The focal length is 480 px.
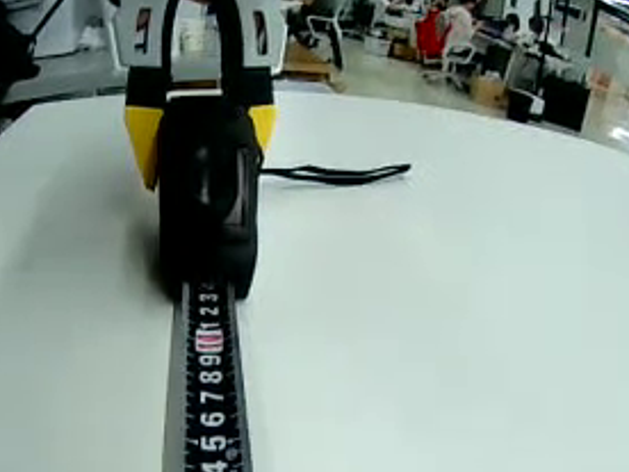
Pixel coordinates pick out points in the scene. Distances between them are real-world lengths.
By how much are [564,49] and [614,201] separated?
18.229ft

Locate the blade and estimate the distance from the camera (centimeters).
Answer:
(213, 422), 14.9 centimeters

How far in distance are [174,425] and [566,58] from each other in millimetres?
5886

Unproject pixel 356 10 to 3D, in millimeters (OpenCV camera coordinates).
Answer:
(584, -2664, 5240)

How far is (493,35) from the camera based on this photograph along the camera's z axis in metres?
4.692

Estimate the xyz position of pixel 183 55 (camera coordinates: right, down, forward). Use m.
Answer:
(-0.284, -0.432, 1.048)

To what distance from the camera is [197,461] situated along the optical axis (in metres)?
0.133

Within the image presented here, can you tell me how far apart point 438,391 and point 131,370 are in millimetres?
133

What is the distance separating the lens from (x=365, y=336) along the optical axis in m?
0.223

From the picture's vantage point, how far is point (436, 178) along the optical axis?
16.42 inches

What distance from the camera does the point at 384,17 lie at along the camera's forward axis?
5148mm

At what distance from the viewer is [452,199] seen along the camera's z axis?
15.09 inches

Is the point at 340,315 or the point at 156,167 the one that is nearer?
the point at 340,315

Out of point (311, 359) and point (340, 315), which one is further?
point (340, 315)

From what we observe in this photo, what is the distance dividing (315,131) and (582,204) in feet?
0.931

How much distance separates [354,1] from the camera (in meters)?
5.255

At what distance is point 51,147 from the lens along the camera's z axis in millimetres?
396
